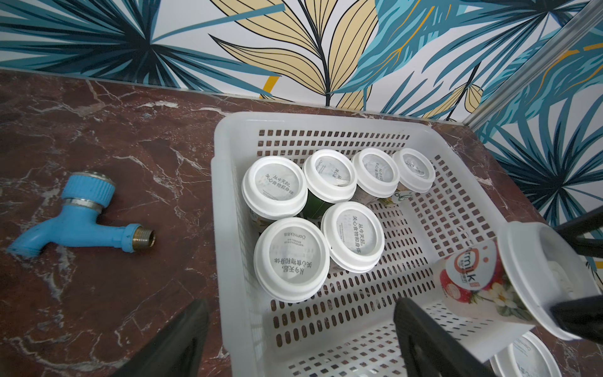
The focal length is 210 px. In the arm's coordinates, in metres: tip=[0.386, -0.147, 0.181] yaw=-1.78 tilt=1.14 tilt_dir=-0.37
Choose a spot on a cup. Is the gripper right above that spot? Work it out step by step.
Cup: pixel (483, 281)
Going straight down, the gripper lands at: (250, 336)
Offset right in the picture ≈ 0.153 m
Offset up in the picture ≈ 0.025 m
Picture right, in the arm's axes = (cos(yaw), sin(yaw)) = (cos(-1.78), sin(-1.78)) = (-0.208, -0.978)
Picture up, in the arm's axes = (-sin(yaw), cos(yaw)) = (0.978, -0.208)
Move = offset right × picture right + offset up × picture up = 0.153 × (-0.208, -0.978) + 0.025 × (0.978, -0.208) = (-0.007, -0.155) m
Goal = tip + move = (0.386, -0.147) + (-0.007, -0.155) = (0.379, -0.302) m
Length of the move = √((-0.007)² + (-0.155)²) = 0.155 m
Lined up (within 0.02 m)? 0.155 ≥ 0.02, so no
